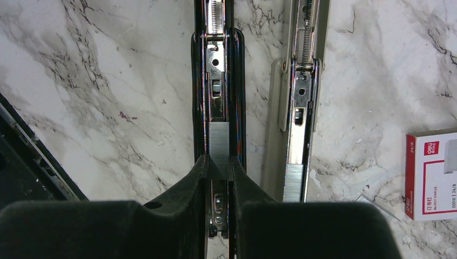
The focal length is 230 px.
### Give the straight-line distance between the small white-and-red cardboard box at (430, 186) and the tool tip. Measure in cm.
15.9

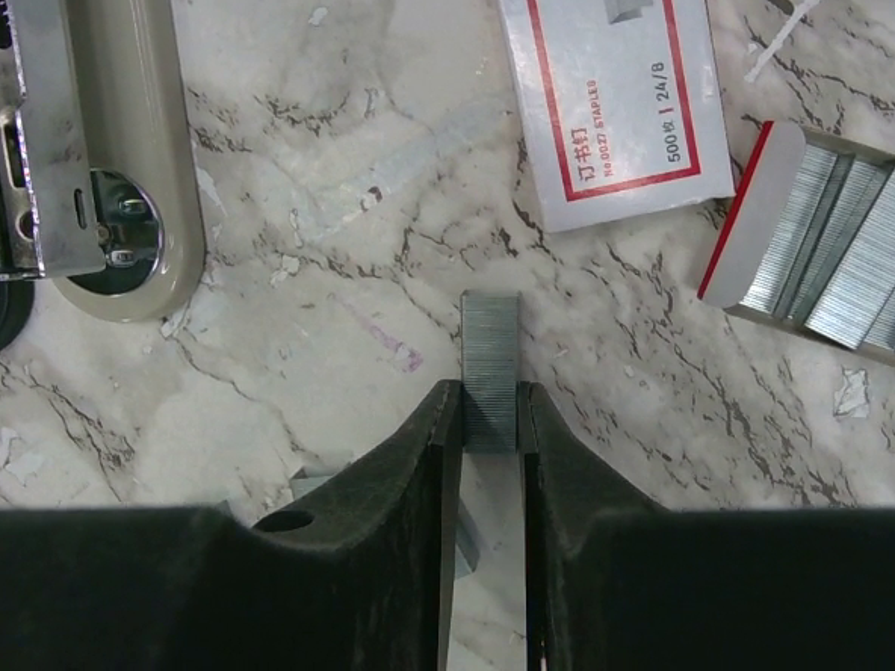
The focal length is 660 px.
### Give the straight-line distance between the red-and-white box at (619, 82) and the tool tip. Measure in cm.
7.2

